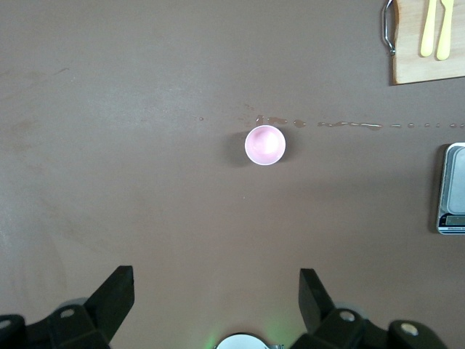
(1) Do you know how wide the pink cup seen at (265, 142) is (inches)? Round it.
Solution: The pink cup seen at (265, 142): about 3 inches.
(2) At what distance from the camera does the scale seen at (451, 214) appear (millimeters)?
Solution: It's about 602 millimeters away.
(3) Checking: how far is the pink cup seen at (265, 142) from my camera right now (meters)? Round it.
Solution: 0.60 meters, roughly.
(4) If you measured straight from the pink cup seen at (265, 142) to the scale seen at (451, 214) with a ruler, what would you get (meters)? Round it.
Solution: 0.43 meters or so.
